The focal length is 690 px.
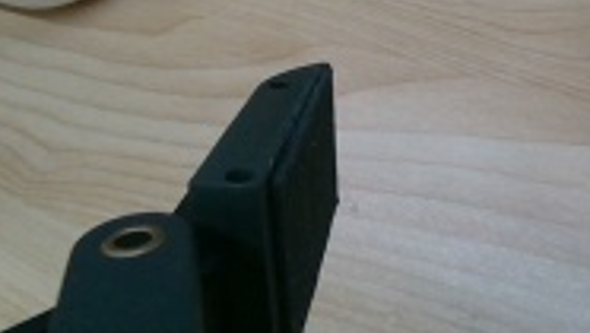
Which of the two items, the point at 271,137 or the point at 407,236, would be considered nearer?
the point at 271,137

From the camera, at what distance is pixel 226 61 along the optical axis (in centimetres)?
24.4

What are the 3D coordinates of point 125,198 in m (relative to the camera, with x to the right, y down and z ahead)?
(-0.049, 0.009, 0.223)

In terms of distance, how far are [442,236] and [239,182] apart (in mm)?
112

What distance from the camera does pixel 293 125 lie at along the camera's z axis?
0.088 meters

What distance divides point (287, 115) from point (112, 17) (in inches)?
8.15

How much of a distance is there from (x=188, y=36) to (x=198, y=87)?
1.06 inches

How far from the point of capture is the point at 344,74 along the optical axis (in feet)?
0.733

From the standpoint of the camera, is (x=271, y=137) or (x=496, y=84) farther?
(x=496, y=84)

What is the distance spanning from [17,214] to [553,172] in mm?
162

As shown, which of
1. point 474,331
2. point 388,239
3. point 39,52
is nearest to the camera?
point 474,331

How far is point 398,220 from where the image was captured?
187 millimetres

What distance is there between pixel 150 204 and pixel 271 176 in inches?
5.79

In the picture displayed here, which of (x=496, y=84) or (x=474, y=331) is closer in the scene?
(x=474, y=331)

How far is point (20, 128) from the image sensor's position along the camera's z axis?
0.842 feet

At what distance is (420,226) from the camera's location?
0.184 metres

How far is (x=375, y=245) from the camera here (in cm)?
18.5

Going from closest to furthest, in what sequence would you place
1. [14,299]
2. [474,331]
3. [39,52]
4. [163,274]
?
1. [163,274]
2. [474,331]
3. [14,299]
4. [39,52]

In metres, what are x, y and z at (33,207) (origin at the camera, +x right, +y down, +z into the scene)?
(-0.077, 0.012, 0.233)

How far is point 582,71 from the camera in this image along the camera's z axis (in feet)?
0.634

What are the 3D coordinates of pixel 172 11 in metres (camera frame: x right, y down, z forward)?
(-0.044, -0.059, 0.269)

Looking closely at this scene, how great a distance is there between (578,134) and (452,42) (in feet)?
0.178

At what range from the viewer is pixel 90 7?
0.286 metres
